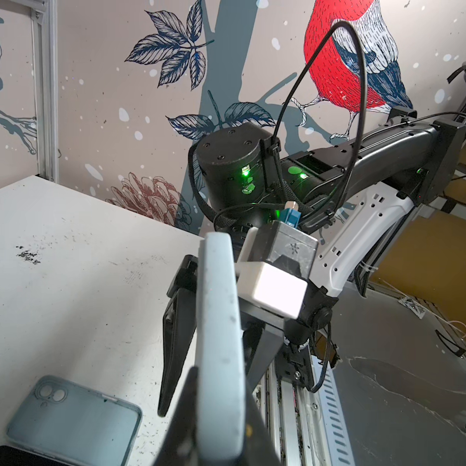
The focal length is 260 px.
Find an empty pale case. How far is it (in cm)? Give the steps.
Pixel: (74, 419)
Opposite edges: (19, 406), (132, 445)
Span in pixels = sqrt((132 - 19)^2 + (445 - 406)^2) = 120 px
True span: about 15.1 cm
Depth = focal length * true span / span in pixels = 260 * 15.1 / 120 = 32.7 cm
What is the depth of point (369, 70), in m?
0.58
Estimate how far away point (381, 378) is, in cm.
54.5
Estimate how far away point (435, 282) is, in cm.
83.2
